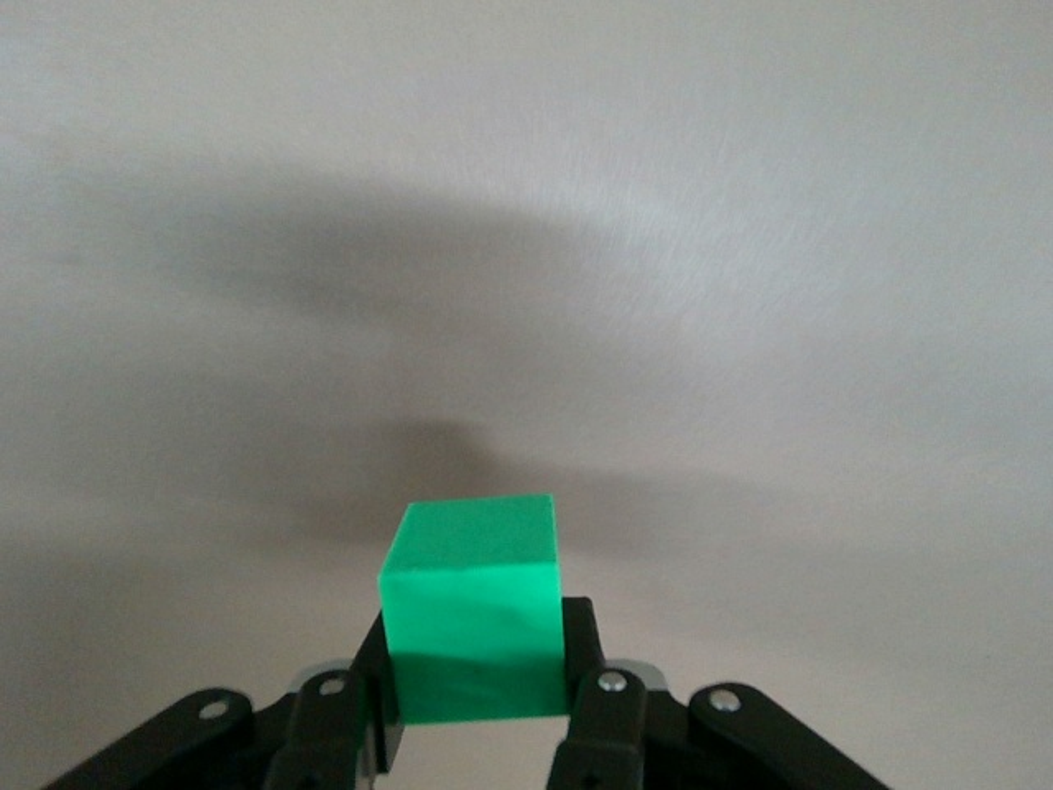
To grasp the cube at 474,614, what opening width is needed?
=> 3.5 cm.
how long the cube at 474,614 in real life
=> 4.9 cm.
